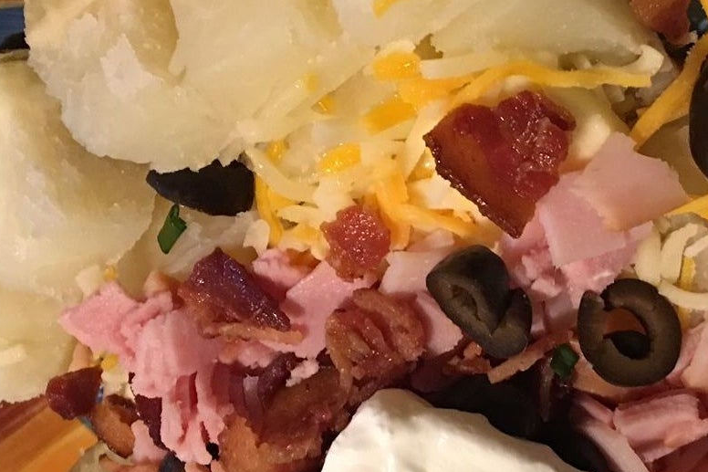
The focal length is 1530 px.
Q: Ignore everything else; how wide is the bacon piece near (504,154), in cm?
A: 2.2 centimetres
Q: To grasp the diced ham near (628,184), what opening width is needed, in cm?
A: 1.8 centimetres wide.
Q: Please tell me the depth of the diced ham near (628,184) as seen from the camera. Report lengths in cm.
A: Somewhere near 24.2 centimetres.
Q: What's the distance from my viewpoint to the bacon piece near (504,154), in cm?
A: It's roughly 23.8 centimetres from the lens.
